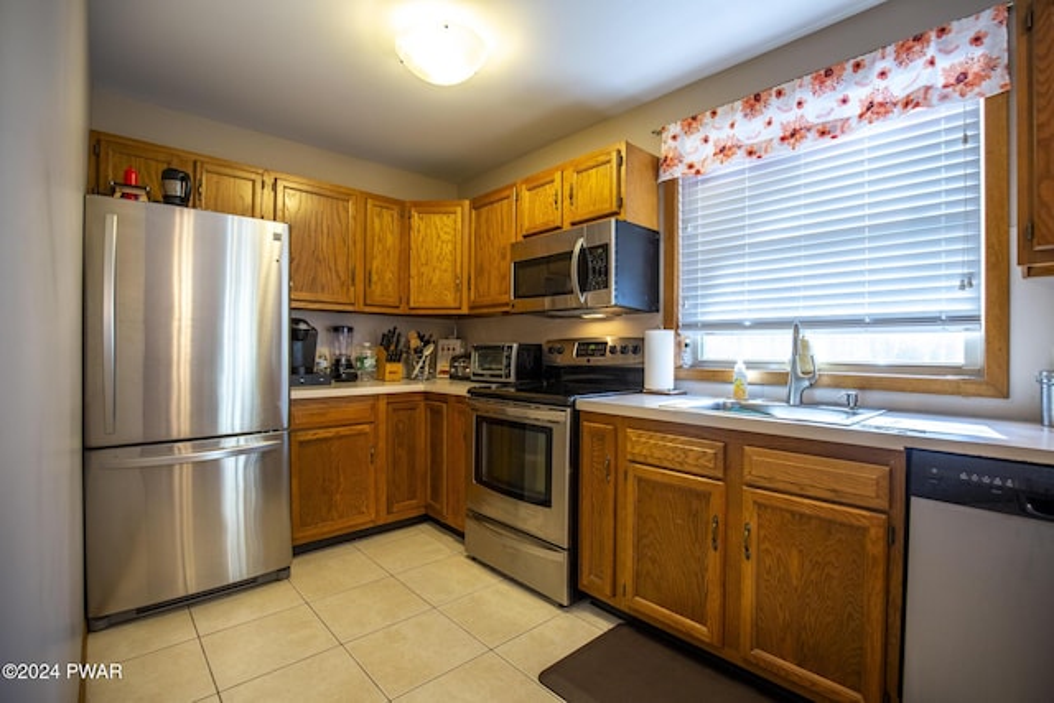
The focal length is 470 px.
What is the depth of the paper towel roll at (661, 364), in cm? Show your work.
Endpoints: (659, 329), (659, 392)
Physical size ~ 31.7 cm
Size in pixels = 392 - 329 = 63 px
Depth = focal length * physical size / size in pixels = 470 * 31.7 / 63 = 236.5 cm
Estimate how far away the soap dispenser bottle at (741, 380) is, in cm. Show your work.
Endpoints: (740, 360), (740, 401)
Physical size ~ 18.5 cm
Size in pixels = 401 - 360 = 41 px
Depth = focal length * physical size / size in pixels = 470 * 18.5 / 41 = 212.1 cm
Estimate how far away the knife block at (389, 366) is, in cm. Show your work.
Endpoints: (388, 350), (388, 382)
Physical size ~ 22.7 cm
Size in pixels = 382 - 350 = 32 px
Depth = focal length * physical size / size in pixels = 470 * 22.7 / 32 = 333.4 cm
